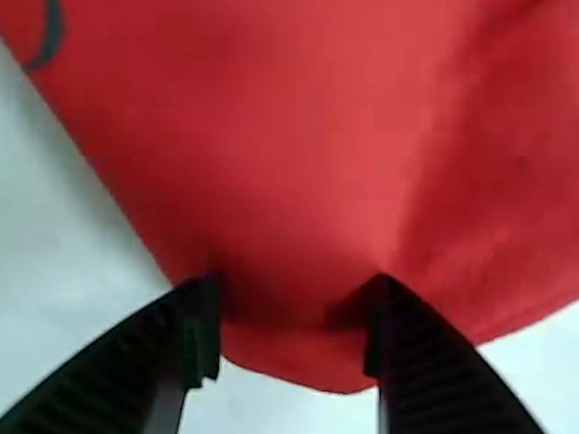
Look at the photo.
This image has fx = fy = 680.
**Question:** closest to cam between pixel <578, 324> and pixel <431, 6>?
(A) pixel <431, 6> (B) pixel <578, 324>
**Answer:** A

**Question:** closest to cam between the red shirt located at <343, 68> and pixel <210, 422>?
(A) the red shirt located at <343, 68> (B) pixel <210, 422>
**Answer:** A

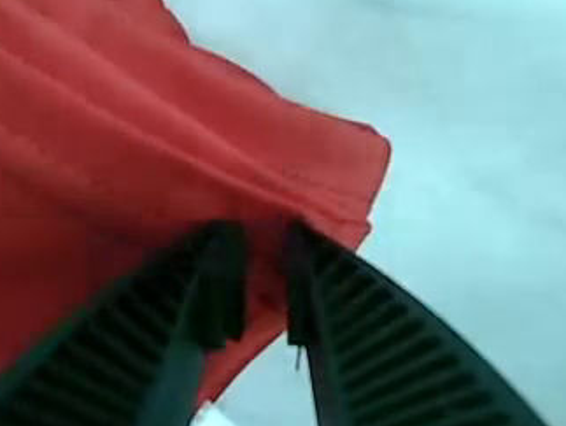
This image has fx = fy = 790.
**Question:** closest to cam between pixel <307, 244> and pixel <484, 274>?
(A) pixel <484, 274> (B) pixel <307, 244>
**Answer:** B

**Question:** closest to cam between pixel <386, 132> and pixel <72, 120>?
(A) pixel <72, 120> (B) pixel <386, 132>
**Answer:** A

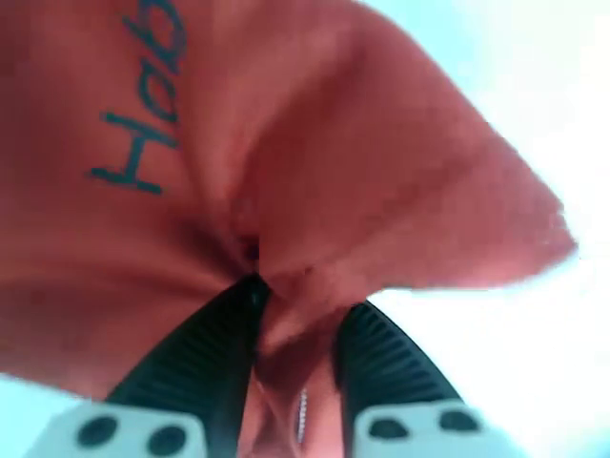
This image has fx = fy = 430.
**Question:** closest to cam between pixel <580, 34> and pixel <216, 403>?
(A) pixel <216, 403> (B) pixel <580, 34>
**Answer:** A

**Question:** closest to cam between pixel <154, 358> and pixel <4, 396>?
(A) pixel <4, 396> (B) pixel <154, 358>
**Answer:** B

